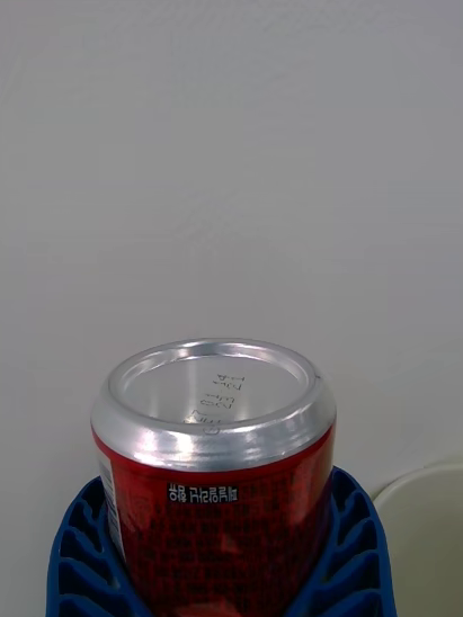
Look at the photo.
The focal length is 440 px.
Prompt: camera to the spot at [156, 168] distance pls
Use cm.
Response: 17.6 centimetres.

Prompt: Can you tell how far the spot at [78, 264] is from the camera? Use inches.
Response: 6.8 inches or so.

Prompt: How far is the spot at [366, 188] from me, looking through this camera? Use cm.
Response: Estimated at 22.4 centimetres.

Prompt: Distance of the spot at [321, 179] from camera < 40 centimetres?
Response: yes

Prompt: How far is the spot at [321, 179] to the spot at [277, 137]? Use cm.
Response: They're about 3.1 centimetres apart.

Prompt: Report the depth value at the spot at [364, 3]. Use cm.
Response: It's roughly 19.6 centimetres from the lens.

